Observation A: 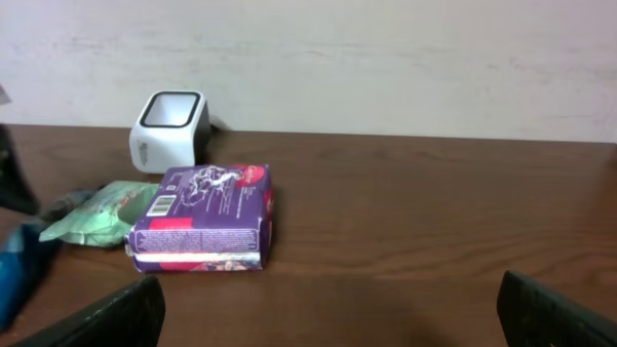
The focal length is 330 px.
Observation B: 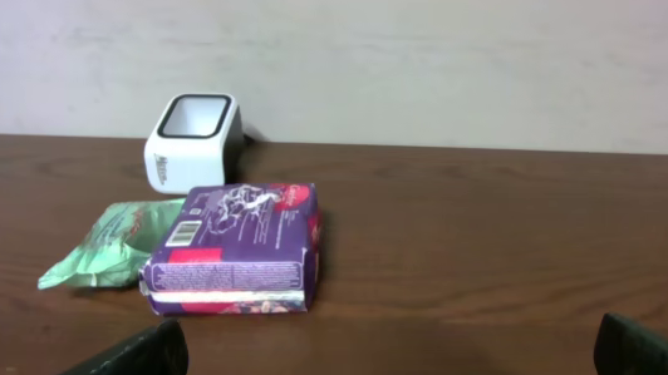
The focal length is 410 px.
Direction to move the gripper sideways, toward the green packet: left.
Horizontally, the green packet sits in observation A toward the left.
